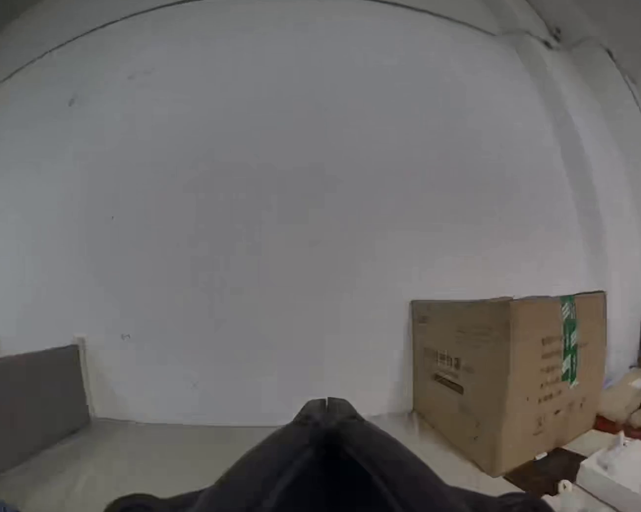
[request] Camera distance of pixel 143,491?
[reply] 0.457 m.
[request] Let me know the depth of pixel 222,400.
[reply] 1.004 m.
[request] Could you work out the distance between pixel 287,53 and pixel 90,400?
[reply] 2.035 m.
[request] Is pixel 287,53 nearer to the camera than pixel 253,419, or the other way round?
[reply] Pixel 253,419.
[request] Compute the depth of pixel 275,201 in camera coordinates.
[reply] 1.164 m.
